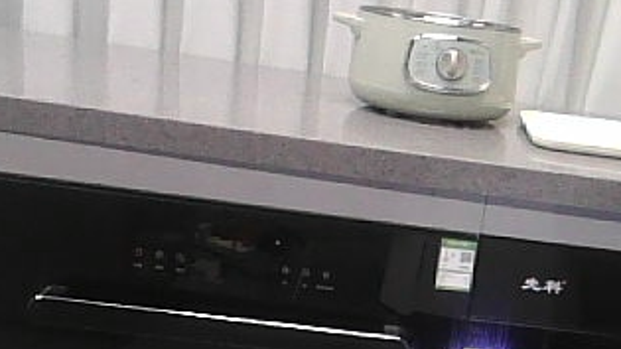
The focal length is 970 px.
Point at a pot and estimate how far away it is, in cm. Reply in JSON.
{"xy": [430, 66], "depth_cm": 130.5}
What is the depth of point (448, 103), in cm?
133.0
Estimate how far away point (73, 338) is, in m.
1.20
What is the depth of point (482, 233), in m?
1.18
